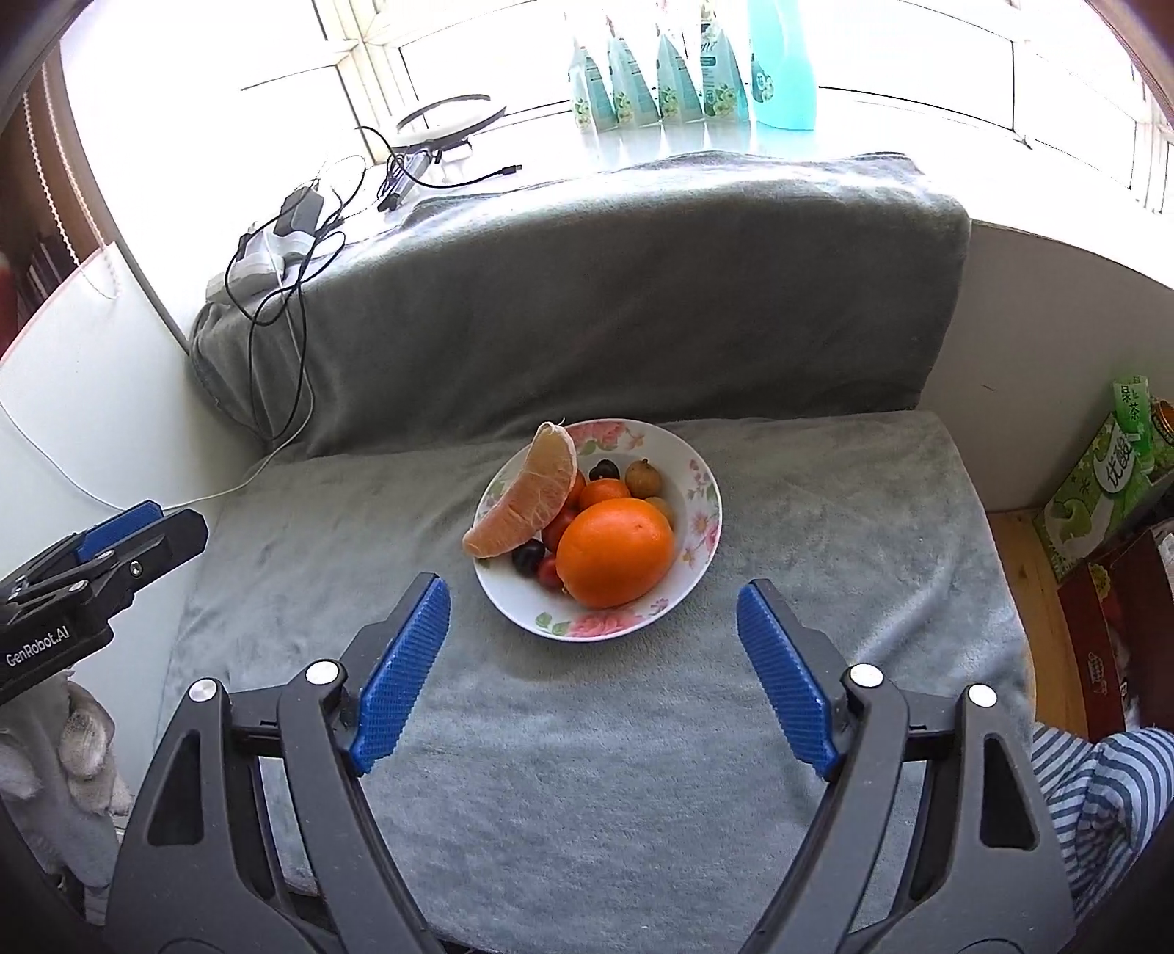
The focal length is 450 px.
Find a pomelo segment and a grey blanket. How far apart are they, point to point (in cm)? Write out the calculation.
Pomelo segment: at (544, 481), depth ≈ 29.5 cm
Grey blanket: at (605, 796), depth ≈ 21.3 cm
Offset in the image plane ≈ 18.8 cm
Depth offset = 29.5 - 21.3 = 8.2 cm
Distance = √(offset in the image plane² + depth offset²) = √(18.8² + 8.2²) = 20.5 cm
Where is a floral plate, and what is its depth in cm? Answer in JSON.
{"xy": [540, 610], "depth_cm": 28.6}
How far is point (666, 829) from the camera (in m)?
0.19
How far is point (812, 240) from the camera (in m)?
0.26
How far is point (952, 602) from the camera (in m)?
0.23
